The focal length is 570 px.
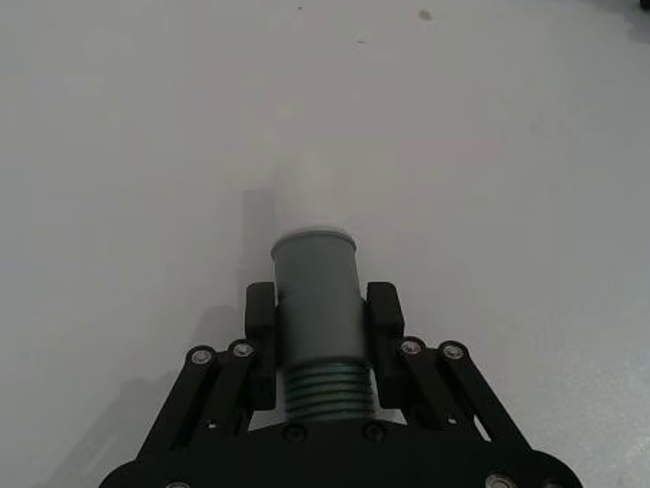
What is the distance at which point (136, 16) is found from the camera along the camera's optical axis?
0.24 meters

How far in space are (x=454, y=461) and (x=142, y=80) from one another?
0.19m

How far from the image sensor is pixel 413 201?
19.8 centimetres

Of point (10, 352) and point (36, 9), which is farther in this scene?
point (36, 9)

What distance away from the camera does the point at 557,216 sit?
0.20 meters

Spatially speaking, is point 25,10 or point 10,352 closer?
point 10,352

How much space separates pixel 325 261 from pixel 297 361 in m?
0.03

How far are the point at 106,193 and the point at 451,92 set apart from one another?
0.443 ft

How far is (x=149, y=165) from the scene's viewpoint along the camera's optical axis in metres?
0.20

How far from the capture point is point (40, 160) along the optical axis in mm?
206

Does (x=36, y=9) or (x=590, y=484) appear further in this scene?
(x=36, y=9)

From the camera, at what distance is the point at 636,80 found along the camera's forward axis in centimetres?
22.2

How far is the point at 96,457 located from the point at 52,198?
0.09m

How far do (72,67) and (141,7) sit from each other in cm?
4.1

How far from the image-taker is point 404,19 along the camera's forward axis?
23.5 centimetres

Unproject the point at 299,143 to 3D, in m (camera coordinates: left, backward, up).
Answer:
(0.009, -0.209, 0.037)

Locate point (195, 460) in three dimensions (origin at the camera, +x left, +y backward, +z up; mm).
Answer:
(23, -99, -38)

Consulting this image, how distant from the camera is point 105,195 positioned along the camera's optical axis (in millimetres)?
200

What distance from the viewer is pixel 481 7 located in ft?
0.78

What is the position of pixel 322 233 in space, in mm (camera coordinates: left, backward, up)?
(1, -161, 3)

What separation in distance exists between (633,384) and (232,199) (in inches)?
5.53
